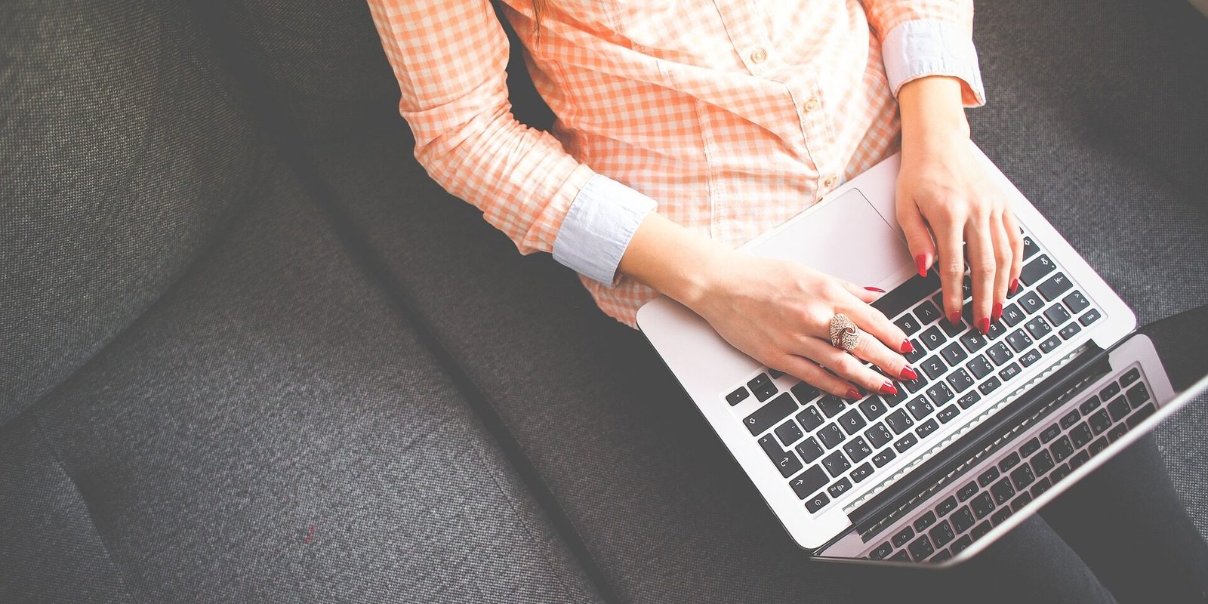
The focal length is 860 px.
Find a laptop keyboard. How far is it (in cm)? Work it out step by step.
Position in the image: (922, 402)
Edges: (770, 457), (1078, 290)
Apparent size = √((1078 − 770)² + (457 − 290)²) = 350 px
True size ≈ 25.5 cm
Depth = focal length × true size / apparent size = 860 × 25.5 / 350 = 62.7 cm
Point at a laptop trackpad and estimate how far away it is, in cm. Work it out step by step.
Position in the image: (843, 241)
Edges: (753, 248), (909, 251)
Apparent size = √((909 − 753)² + (251 − 248)²) = 156 px
True size ≈ 12.1 cm
Depth = focal length × true size / apparent size = 860 × 12.1 / 156 = 66.7 cm
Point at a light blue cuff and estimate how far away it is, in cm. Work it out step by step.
Position in the image: (599, 227)
Edges: (577, 272), (624, 185)
Apparent size = √((624 − 577)² + (272 − 185)²) = 99 px
True size ≈ 7.6 cm
Depth = focal length × true size / apparent size = 860 × 7.6 / 99 = 66.0 cm
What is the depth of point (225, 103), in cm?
72.5
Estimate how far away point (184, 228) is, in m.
0.731
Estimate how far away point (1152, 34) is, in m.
0.775
